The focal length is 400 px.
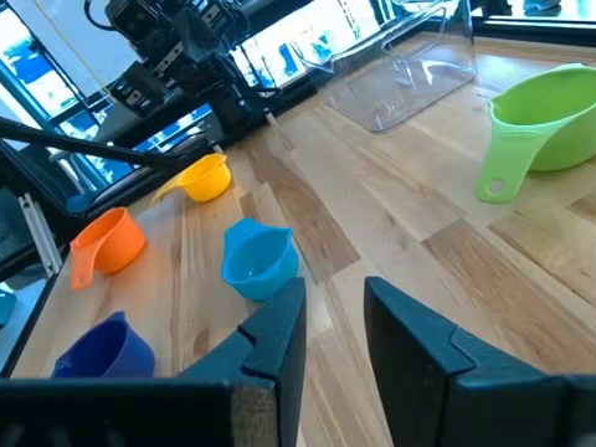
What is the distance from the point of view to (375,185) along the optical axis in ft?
1.32

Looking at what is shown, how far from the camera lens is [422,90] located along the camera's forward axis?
0.46 m

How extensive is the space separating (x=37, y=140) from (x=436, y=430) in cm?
74.4

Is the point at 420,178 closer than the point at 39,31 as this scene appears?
Yes

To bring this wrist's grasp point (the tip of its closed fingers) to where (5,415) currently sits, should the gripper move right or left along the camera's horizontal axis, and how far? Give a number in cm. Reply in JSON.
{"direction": "left", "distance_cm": 3.7}

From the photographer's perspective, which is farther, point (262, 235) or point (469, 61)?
point (469, 61)

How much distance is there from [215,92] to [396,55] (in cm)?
35.4

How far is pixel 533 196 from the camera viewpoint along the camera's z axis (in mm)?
292

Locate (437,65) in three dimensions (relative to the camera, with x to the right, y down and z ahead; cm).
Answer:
(15.8, -17.9, 45.1)

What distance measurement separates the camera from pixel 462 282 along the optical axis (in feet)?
0.87

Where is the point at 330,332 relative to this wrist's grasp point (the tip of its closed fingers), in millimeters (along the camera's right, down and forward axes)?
(12, 58, 177)

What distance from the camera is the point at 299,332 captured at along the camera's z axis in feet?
0.26

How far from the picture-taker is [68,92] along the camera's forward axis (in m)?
2.85

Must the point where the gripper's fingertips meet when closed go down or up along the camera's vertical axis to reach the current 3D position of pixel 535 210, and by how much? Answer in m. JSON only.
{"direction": "up", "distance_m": 0.028}

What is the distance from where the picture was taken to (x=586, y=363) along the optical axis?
194 millimetres

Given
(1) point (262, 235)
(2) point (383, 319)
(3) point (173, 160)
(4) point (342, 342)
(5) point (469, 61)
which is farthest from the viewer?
(3) point (173, 160)

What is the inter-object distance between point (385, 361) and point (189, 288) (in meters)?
0.36

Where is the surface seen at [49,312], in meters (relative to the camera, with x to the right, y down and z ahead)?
(-0.335, 0.119, 0.539)

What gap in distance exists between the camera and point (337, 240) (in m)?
0.36

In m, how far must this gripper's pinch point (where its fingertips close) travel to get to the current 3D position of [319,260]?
0.24

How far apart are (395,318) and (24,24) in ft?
10.83

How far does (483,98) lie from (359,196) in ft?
0.59

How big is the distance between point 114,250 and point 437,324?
50.7 cm

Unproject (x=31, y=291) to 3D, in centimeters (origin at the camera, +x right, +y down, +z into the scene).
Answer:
(-42.3, 10.7, 63.6)

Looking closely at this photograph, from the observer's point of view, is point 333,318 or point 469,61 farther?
point 469,61

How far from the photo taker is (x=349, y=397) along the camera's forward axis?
0.24m

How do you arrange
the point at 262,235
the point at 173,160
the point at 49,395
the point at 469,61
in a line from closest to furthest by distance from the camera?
the point at 49,395 → the point at 262,235 → the point at 469,61 → the point at 173,160
